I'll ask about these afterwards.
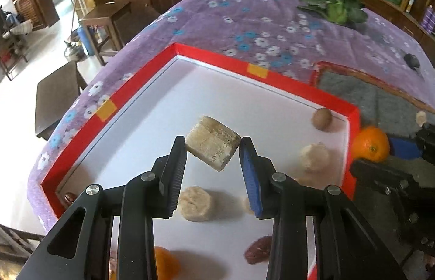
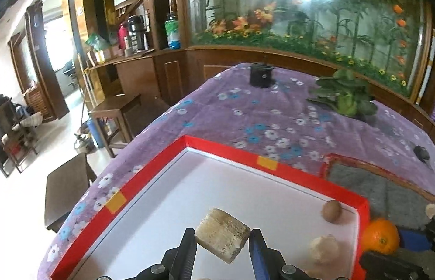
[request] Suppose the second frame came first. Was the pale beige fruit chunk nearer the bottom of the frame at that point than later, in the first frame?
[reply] Yes.
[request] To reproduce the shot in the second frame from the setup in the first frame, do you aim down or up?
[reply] Up.
